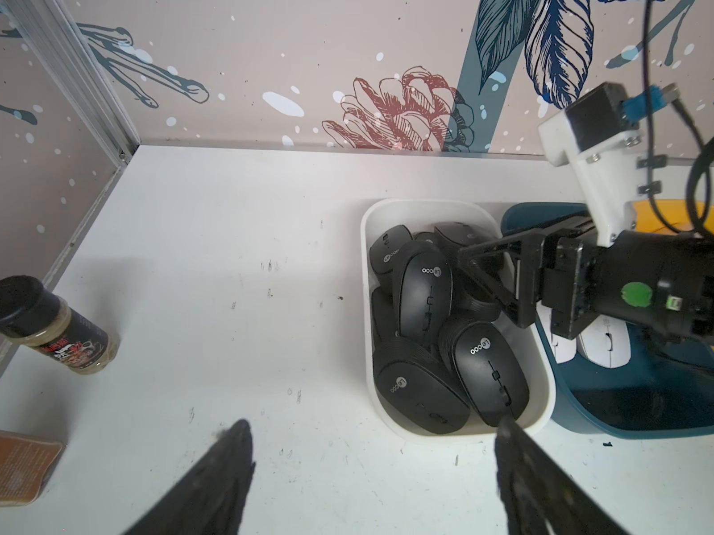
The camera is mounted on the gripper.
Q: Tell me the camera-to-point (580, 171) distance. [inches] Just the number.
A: 7.3
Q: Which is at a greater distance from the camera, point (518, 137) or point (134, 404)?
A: point (518, 137)
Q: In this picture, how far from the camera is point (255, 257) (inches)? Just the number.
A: 15.3
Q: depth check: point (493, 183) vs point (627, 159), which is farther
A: point (493, 183)
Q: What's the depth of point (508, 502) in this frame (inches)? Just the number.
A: 3.4
